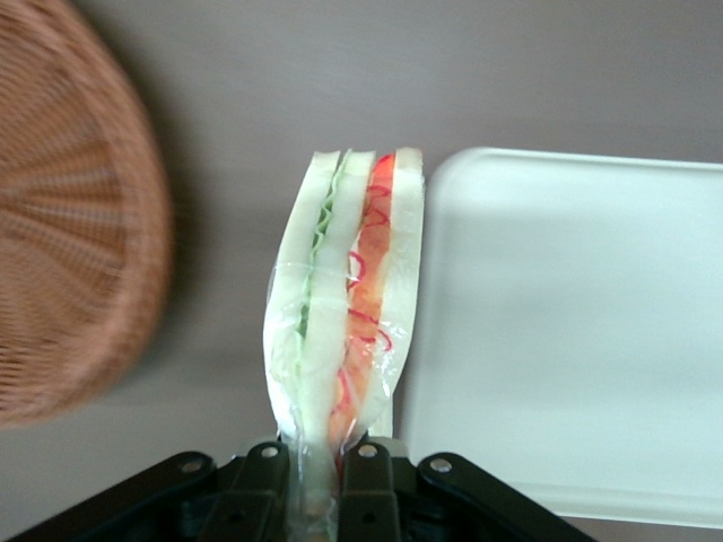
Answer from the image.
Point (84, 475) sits 35 centimetres from the camera.
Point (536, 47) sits 25 centimetres from the camera.
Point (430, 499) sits 11 centimetres from the camera.
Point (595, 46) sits 25 centimetres from the camera.
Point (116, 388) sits 33 centimetres from the camera.
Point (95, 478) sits 35 centimetres from the camera.
